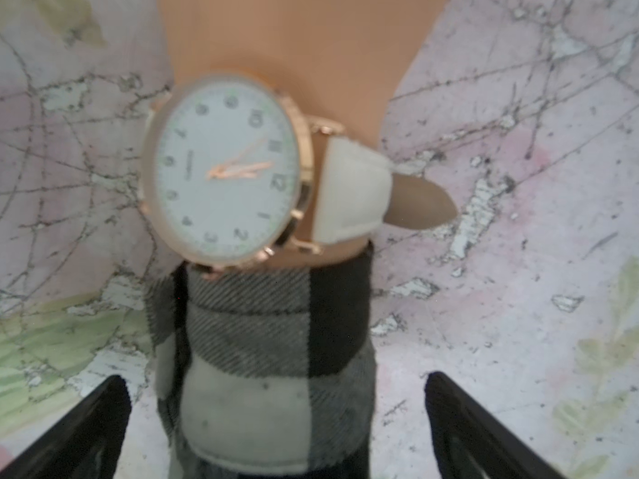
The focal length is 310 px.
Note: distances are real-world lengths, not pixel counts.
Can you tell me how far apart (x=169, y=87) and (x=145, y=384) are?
0.323ft

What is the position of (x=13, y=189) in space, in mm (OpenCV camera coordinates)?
(-94, -14, 81)

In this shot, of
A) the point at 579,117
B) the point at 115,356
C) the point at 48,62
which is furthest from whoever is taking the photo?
the point at 579,117

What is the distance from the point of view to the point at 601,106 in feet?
0.413

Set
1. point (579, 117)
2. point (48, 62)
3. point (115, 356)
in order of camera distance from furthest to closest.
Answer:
point (579, 117) → point (115, 356) → point (48, 62)

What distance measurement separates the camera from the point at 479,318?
13.8cm

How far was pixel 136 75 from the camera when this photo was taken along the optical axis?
0.082 meters

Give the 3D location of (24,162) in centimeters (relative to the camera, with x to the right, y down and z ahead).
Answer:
(-8.9, -2.2, 8.0)

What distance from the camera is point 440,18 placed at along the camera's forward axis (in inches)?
3.99

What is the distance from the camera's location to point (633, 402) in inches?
6.86

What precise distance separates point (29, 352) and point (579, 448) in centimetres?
24.4

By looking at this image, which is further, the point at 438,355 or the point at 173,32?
the point at 438,355

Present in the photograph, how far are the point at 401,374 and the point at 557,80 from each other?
0.387ft

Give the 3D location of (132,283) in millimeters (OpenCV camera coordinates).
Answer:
(-64, 14, 98)

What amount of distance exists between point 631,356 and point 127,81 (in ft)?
0.771

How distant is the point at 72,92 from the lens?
79 mm

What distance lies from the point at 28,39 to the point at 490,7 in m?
0.142

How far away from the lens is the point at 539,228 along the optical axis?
134mm

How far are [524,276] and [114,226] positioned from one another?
15.7 cm

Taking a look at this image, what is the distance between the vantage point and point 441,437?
0.097m

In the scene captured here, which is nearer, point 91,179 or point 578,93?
point 91,179

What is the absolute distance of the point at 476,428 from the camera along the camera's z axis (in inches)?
3.21
